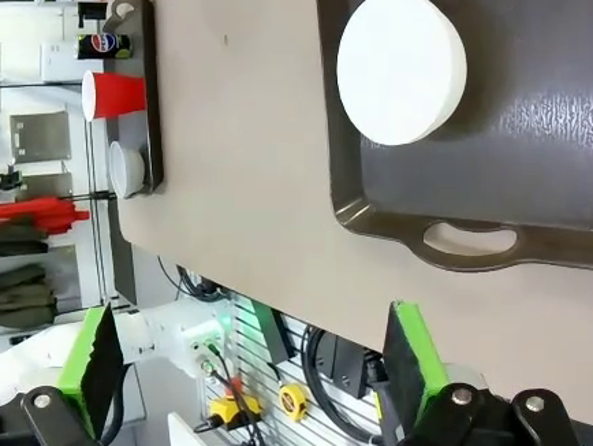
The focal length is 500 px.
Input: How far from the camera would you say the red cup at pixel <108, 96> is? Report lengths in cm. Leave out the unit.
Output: 87.7
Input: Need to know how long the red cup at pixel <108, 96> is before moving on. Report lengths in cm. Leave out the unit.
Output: 12.1
